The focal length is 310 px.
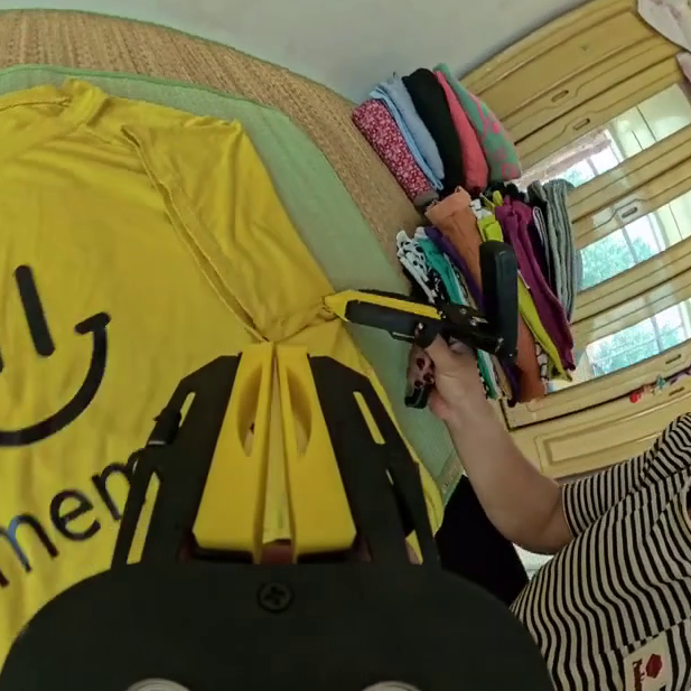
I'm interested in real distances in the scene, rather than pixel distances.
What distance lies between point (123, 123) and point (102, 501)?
38.0cm

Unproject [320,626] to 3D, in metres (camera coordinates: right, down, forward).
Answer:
(-0.001, 0.047, 0.041)

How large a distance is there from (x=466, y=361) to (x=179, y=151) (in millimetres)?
402

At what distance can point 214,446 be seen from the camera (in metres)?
0.075

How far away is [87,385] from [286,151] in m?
0.473

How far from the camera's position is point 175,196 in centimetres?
26.6

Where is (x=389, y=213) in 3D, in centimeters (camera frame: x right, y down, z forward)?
(11.0, -30.3, 70.4)

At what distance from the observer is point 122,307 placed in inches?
7.86

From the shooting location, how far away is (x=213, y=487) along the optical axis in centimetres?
6.5

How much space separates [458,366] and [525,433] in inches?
55.49

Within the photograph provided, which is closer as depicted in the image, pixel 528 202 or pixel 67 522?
pixel 67 522

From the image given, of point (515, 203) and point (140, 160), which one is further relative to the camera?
point (515, 203)

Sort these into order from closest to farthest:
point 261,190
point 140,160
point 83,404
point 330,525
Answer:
point 330,525, point 83,404, point 140,160, point 261,190

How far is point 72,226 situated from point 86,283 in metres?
0.057

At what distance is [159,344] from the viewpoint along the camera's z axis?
0.707ft

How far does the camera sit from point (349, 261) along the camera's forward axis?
47.5 cm

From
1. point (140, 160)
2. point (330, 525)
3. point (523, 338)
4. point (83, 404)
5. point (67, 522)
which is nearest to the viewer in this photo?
point (330, 525)

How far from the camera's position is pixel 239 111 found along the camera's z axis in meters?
0.420

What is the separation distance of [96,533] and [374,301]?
32.8 cm

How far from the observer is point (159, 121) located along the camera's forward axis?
0.281m

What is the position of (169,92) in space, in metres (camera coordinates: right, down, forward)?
(-0.228, -0.374, 0.318)

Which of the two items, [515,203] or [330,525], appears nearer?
[330,525]

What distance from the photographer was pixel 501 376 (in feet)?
1.997
